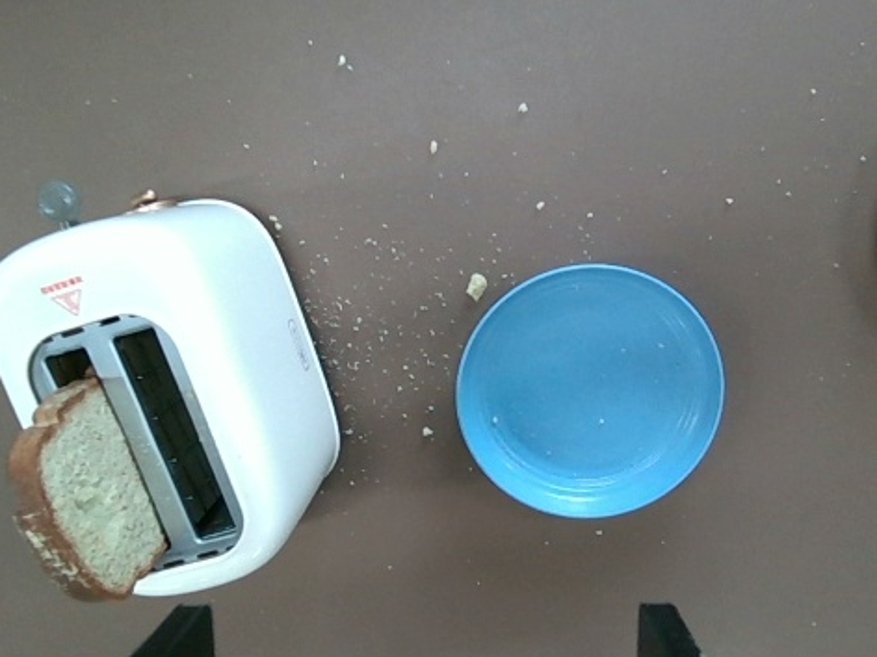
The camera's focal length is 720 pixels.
Determine which object is narrower in real life: the blue plate @ <589, 386> or the bread slice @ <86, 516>.
Answer: The bread slice
Moving the toaster horizontally to reach the blue plate @ <589, 386>: right or left?
Answer: Right
Which 3D move takes the toaster @ <164, 297> to the bread slice @ <86, 516>, stated as camera left/right, up/down and forward/back distances?
Answer: Left: 0.031 m; down: 0.112 m; back: 0.021 m
Benchmarked against the blue plate @ <589, 386>, is the bread slice farther or closer from the viewer's standpoint?
Answer: Closer
Which direction on screen, down or up, brings the blue plate @ <589, 386> to the bread slice?
Answer: Down
